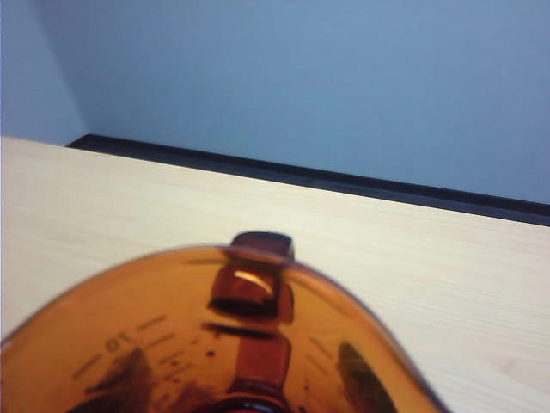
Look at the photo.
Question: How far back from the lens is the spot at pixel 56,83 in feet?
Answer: 7.4 feet

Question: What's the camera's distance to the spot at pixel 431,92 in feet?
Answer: 4.7 feet

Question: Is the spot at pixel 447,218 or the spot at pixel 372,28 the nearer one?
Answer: the spot at pixel 447,218

